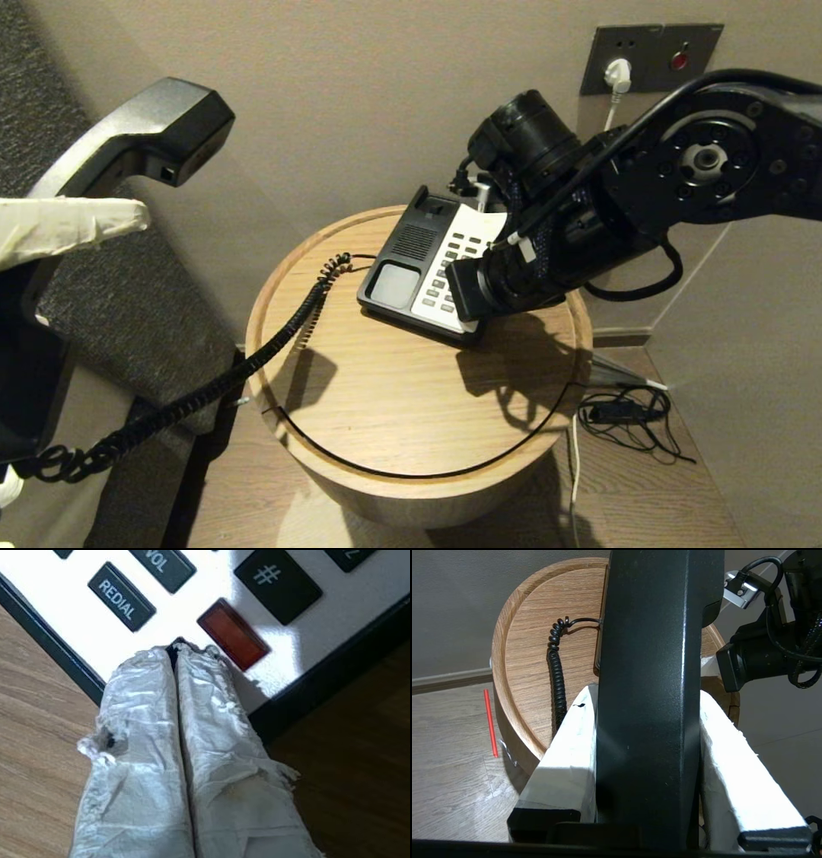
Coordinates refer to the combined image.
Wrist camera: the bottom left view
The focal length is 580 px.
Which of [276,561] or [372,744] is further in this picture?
[372,744]

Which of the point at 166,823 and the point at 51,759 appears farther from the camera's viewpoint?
the point at 51,759

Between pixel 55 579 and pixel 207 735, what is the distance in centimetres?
5.0

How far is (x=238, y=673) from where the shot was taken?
0.119 m

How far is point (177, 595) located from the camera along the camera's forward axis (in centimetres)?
11.5

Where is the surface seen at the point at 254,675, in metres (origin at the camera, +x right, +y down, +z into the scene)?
(0.009, -0.006, 0.118)

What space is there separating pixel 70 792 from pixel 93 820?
8.8 centimetres

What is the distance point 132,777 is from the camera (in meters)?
0.090

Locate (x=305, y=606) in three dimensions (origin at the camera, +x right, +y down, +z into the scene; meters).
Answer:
(0.018, -0.018, 0.111)

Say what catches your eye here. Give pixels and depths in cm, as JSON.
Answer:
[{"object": "red button", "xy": [233, 635], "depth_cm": 11.6}, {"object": "REDIAL key", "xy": [121, 601], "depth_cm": 11.7}]

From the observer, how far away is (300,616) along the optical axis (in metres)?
0.112

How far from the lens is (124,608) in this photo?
0.118 meters

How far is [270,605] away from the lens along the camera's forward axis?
0.367 feet

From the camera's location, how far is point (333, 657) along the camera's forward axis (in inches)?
4.48

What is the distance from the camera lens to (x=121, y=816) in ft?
0.279

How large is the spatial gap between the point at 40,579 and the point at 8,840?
9.6 centimetres

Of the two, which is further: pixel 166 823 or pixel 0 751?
pixel 0 751

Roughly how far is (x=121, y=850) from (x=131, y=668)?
1.70 inches
